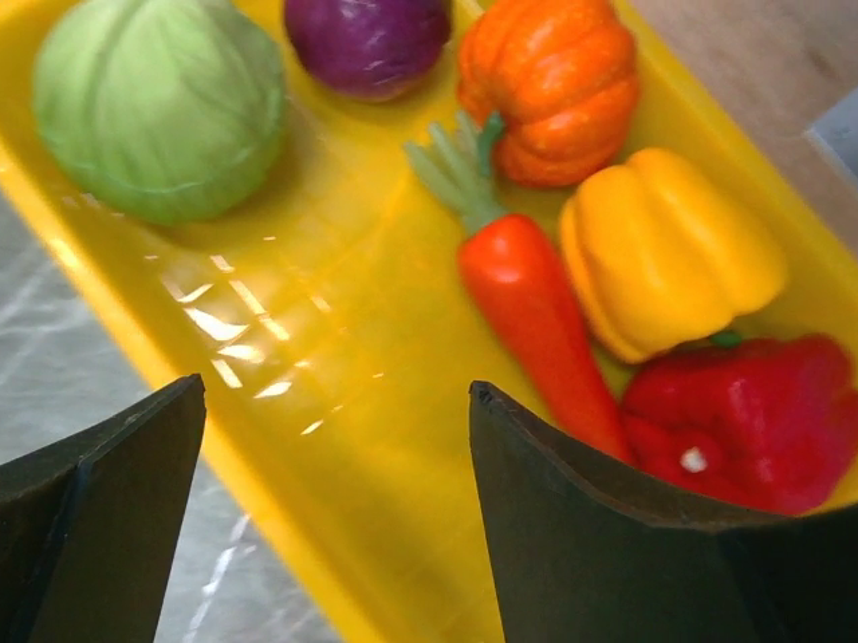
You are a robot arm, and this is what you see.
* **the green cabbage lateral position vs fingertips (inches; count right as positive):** -2.5
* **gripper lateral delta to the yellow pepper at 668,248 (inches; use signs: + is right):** 5.0
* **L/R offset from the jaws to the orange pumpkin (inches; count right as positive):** 3.0
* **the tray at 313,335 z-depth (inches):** 10.9
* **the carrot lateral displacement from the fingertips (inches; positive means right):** 3.2
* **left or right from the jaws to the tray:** left
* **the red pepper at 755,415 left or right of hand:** right
